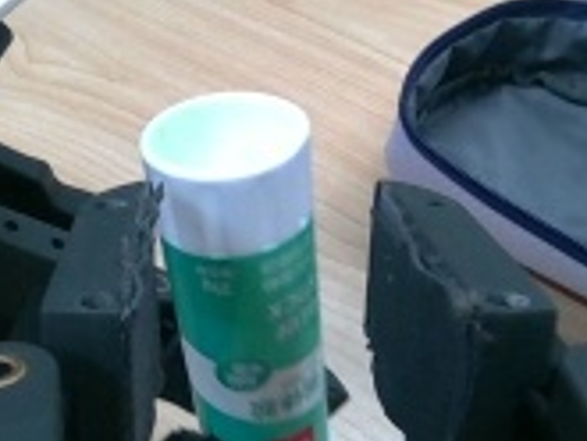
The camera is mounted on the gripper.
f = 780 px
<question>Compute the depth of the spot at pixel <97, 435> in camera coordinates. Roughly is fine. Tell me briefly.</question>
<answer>It's 72 mm away.</answer>
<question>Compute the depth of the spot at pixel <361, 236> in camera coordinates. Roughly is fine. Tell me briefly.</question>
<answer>It's 279 mm away.</answer>
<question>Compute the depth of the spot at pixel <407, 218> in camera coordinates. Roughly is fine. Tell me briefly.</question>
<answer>It's 92 mm away.</answer>
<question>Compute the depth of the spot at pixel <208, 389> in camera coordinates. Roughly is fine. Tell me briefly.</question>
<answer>It's 136 mm away.</answer>
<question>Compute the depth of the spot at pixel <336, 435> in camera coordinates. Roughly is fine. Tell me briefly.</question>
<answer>It's 229 mm away.</answer>
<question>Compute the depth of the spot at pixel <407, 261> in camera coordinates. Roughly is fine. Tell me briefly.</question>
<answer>It's 85 mm away.</answer>
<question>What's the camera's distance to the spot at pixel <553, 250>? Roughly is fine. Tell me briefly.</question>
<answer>Approximately 213 mm.</answer>
